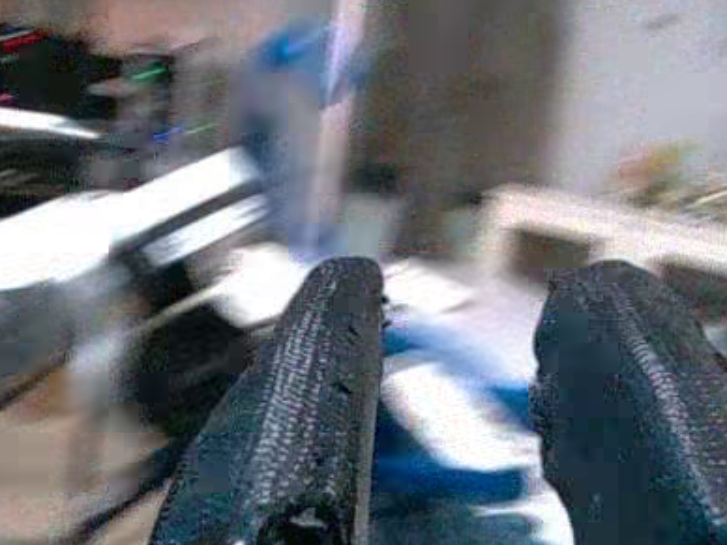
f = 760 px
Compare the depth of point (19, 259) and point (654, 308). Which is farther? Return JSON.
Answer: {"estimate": "point (19, 259)"}
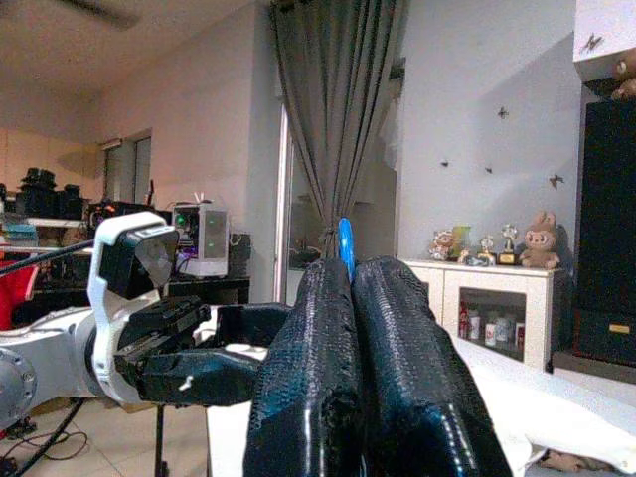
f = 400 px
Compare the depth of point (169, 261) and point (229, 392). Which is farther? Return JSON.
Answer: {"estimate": "point (169, 261)"}
